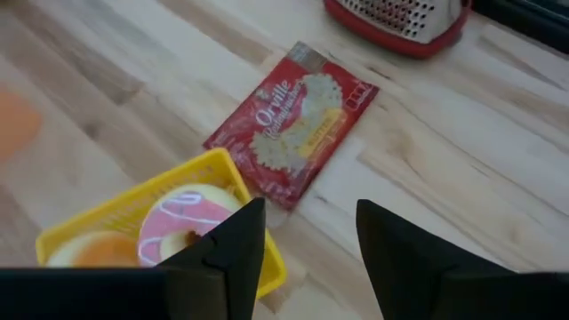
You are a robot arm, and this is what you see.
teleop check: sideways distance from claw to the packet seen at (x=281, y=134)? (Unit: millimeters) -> Left: 14 millimeters.
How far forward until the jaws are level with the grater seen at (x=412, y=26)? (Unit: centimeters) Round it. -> 22 centimeters.
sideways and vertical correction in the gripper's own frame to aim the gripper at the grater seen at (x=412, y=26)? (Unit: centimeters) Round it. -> Right: 12 centimeters and up: 8 centimeters.
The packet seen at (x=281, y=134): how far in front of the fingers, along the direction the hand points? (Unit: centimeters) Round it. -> 18 centimeters.
